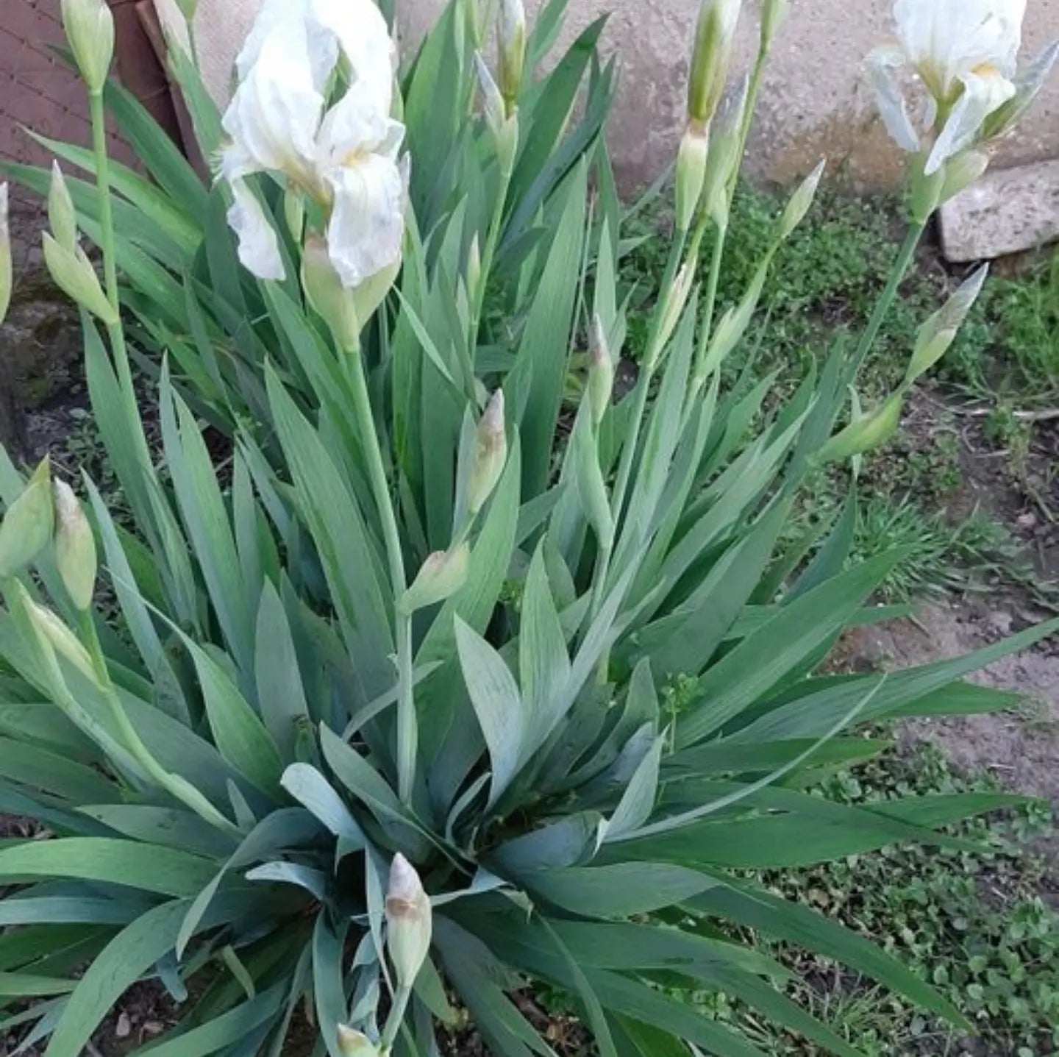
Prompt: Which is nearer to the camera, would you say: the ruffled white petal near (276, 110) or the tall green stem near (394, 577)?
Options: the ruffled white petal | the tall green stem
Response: the ruffled white petal

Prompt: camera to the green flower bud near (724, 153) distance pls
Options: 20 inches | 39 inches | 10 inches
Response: 39 inches

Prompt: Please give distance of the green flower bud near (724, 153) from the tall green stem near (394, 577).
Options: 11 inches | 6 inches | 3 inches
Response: 11 inches

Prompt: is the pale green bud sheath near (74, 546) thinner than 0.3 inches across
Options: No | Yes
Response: No

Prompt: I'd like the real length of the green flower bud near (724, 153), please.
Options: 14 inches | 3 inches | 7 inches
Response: 3 inches

